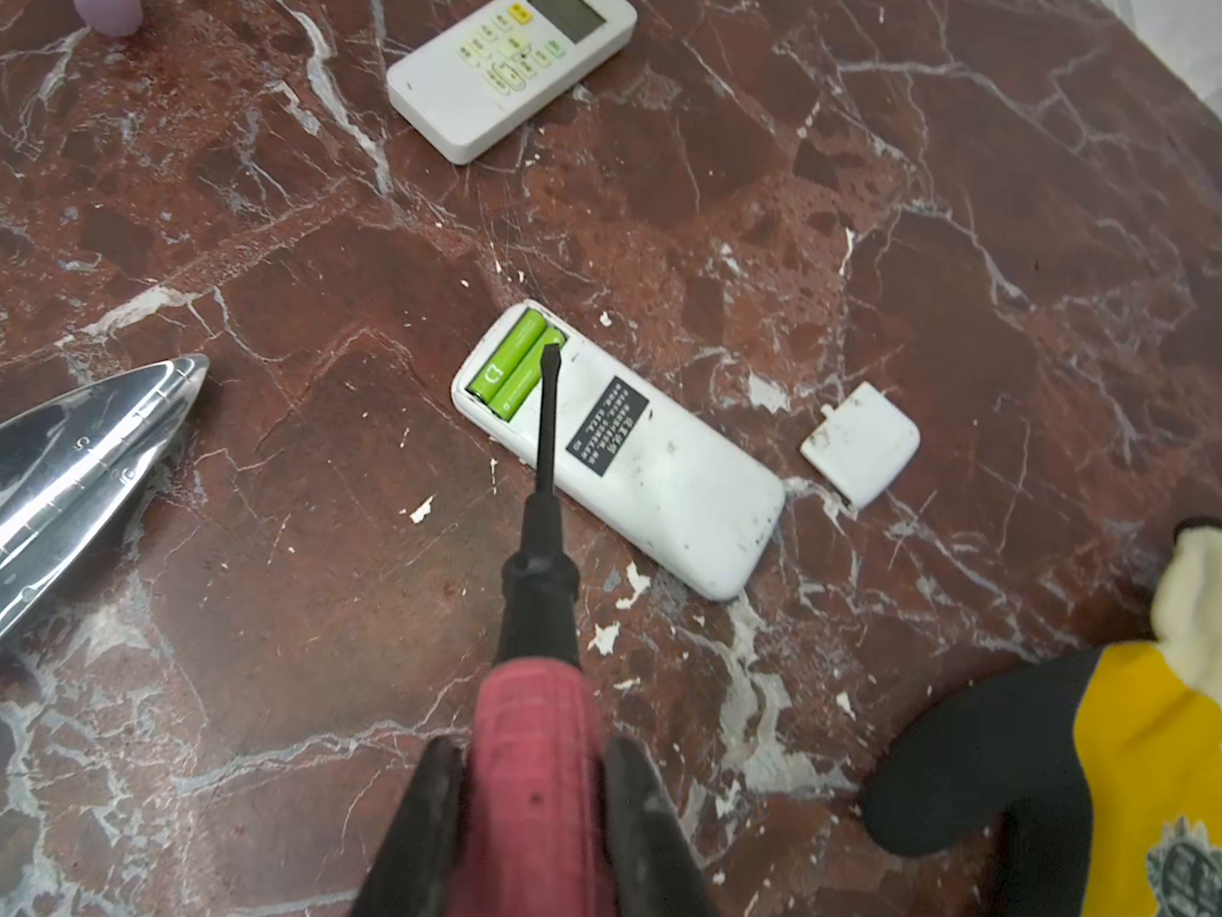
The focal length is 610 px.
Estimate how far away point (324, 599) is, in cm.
22.3
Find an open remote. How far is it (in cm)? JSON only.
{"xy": [616, 451], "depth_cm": 23.6}
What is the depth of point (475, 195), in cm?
28.9
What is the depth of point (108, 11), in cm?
27.0
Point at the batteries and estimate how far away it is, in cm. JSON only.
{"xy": [515, 363], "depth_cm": 24.7}
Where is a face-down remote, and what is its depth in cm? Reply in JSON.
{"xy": [664, 481], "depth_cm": 23.4}
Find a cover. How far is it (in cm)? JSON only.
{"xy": [860, 442], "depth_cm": 26.5}
